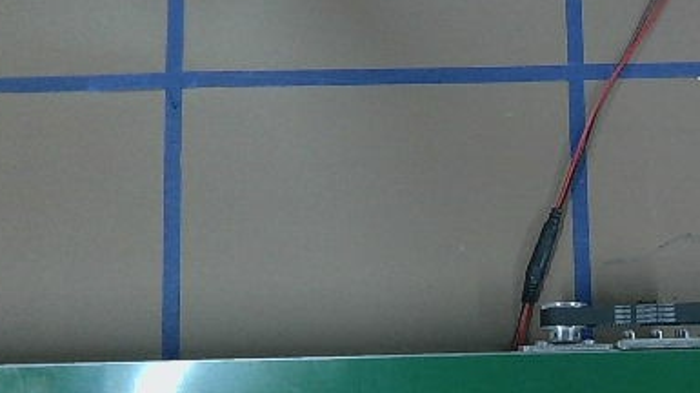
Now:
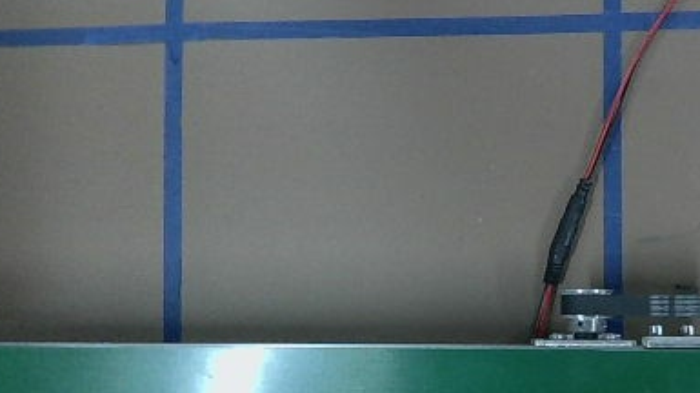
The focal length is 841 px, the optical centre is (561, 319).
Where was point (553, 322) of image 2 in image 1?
[533, 335]
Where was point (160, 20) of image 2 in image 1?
[161, 69]
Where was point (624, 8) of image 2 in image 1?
[586, 60]
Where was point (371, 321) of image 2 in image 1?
[362, 340]
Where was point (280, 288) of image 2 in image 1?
[276, 312]
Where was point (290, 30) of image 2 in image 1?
[283, 78]
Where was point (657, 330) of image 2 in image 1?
[630, 334]
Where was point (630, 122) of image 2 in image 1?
[593, 159]
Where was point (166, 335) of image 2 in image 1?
[164, 356]
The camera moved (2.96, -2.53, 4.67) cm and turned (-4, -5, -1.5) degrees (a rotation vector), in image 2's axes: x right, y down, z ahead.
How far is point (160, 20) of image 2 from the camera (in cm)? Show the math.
Same point in image 1: (161, 69)
Lens distortion: small
With the camera's turn undone = (161, 69) rotated by (4, 5, 1.5) degrees = (247, 5)
Disparity in x = 247 − 160 = 87 px
Pixels from centre = 247 − 561 = -314 px
Depth = (focal length × move right − pixels from centre × move ahead) ÷ disparity = (841 × 2.96 − (-314) × 4.67) ÷ 87 = (2489.36 − (-1466.38)) ÷ 87 = 3955.74 ÷ 87 = 45.5 cm
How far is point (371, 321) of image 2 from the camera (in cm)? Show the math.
Same point in image 1: (362, 340)
Lens distortion: small
With the camera's turn undone = (362, 340) rotated by (4, 5, 1.5) degrees = (438, 277)
Disparity in x = 438 − 371 = 67 px
Pixels from centre = 438 − 561 = -123 px
Depth = (focal length × move right − pixels from centre × move ahead) ÷ disparity = (841 × 2.96 − (-123) × 4.67) ÷ 67 = (2489.36 − (-574.41)) ÷ 67 = 3063.77 ÷ 67 = 45.7 cm
